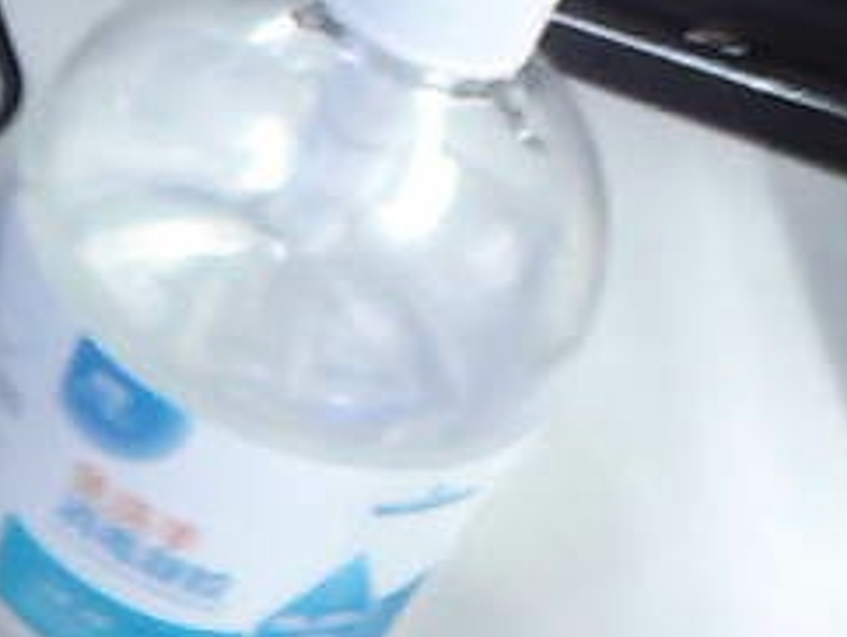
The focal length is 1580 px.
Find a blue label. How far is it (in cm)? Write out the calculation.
Location: (124, 418)
Edge pixels: (66, 370), (171, 452)
Apparent span = √((171 - 66)² + (452 - 370)²) = 133 px
Real span ≈ 1.7 cm
Distance = focal length · real span / apparent span = 1580 · 1.7 / 133 = 20.2 cm
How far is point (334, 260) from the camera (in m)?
0.20
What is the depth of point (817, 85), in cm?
41.6
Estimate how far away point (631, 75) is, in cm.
41.4
